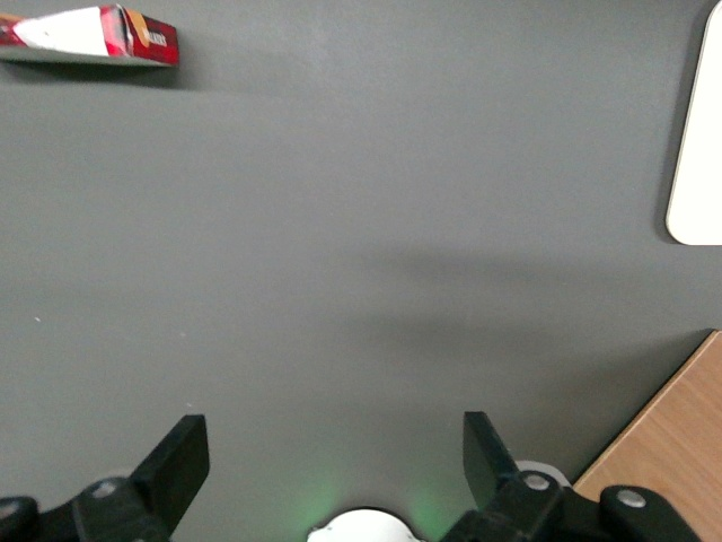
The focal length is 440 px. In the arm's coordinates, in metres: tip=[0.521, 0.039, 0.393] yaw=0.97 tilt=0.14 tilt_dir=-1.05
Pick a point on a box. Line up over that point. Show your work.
Box: pixel (104, 34)
Spot straight below the gripper: (370, 229)
Gap right in the picture ≈ -0.234 m
Gap up in the picture ≈ 0.198 m
Picture right, in the arm's axes = (cos(yaw), sin(yaw)) = (cos(0.97), sin(0.97)) = (0.565, 0.825)
Picture up, in the arm's axes = (-sin(yaw), cos(yaw)) = (-0.825, 0.565)
Move = gap right × picture right + gap up × picture up = -0.234 × (0.565, 0.825) + 0.198 × (-0.825, 0.565) = (-0.296, -0.081) m
Goal = tip + move = (0.521, 0.039) + (-0.296, -0.081) = (0.225, -0.042) m
Length of the move = √((-0.296)² + (-0.081)²) = 0.307 m
Lined up before moving (within 0.02 m)? 0.307 ≥ 0.02, so no
